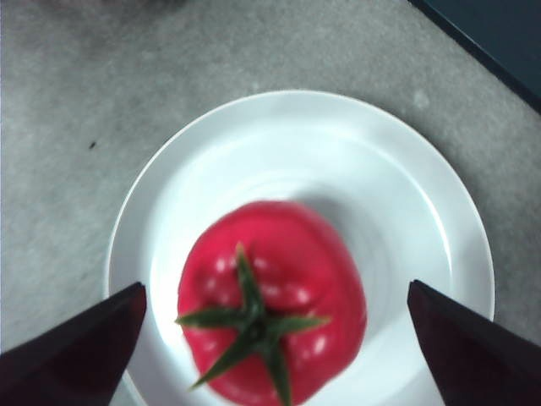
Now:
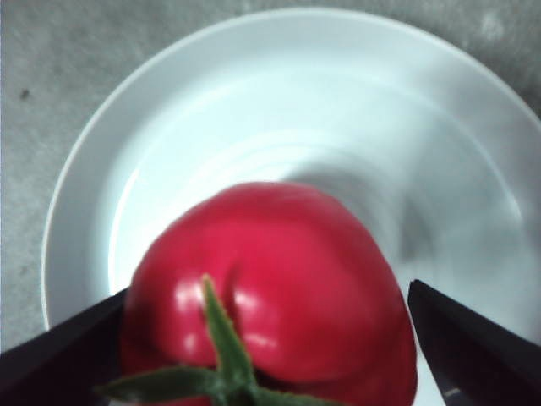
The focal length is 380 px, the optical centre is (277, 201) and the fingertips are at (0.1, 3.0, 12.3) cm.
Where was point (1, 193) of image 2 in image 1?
[66, 218]
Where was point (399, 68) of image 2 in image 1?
[357, 128]
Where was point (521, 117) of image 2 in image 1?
[436, 159]
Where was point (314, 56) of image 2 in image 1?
[301, 120]
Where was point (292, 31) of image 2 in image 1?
[286, 103]
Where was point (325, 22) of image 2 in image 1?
[308, 98]
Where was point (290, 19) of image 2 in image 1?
[285, 96]
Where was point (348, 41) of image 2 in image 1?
[323, 111]
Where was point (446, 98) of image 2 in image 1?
[388, 147]
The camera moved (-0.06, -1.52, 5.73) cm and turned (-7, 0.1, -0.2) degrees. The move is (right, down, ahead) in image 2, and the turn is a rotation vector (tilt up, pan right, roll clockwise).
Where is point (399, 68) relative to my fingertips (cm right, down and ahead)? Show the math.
Same point in image 1: (357, 128)
Lens distortion: small
With the camera's turn undone = (357, 128) rotated by (7, -0.1, 0.2) degrees = (359, 79)
Disparity in x = 359 - 399 = -40 px
Pixels from centre = 359 - 277 = 82 px
Depth = (focal length × move right - pixels from centre × move ahead) / disparity = (380 × (-0.06) - 82 × 5.73) / (-40) = (-22.8 - 469.86) / (-40) = -492.66 / (-40) = 12.3 cm
Right of the camera = (x - centre x) × depth / focal length = (399 - 277) × 12.3 / 380 = 3.9 cm
Down from the camera = (y - centre y) × depth / focal length = (68 - 201) × 12.3 / 380 = -4.3 cm
From the fingertips = (right, down, depth) - fingertips = (3.9, -4.3, 12.3) - (0.1, 3.0, 12.3) = (3.8, -7.3, 0.0) cm
Between the fingers? no
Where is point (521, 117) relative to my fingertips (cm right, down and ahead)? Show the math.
Same point in image 1: (436, 159)
Lens distortion: small
With the camera's turn undone = (436, 159) rotated by (7, -0.1, 0.2) degrees = (439, 112)
Disparity in x = 439 - 521 = -82 px
Pixels from centre = 439 - 277 = 162 px
Depth = (focal length × move right - pixels from centre × move ahead) / disparity = (380 × (-0.06) - 162 × 5.73) / (-82) = (-22.8 - 928.26) / (-82) = -951.06 / (-82) = 11.6 cm
Right of the camera = (x - centre x) × depth / focal length = (521 - 277) × 11.6 / 380 = 7.4 cm
Down from the camera = (y - centre y) × depth / focal length = (117 - 201) × 11.6 / 380 = -2.6 cm
From the fingertips = (right, down, depth) - fingertips = (7.4, -2.6, 11.6) - (0.1, 3.0, 12.3) = (7.3, -5.6, -0.7) cm
Between the fingers? no
